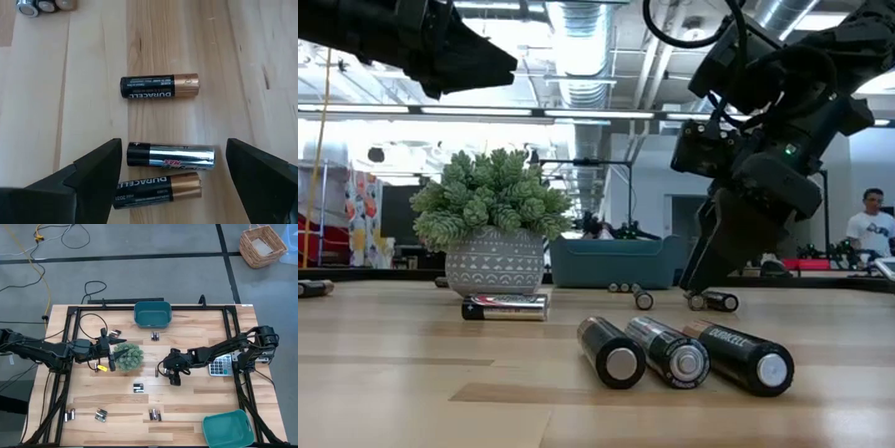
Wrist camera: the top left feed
My fingers vs the silver battery at (170, 155): how far apart, left to right? (Unit: cm) Left by 0.2 centimetres.
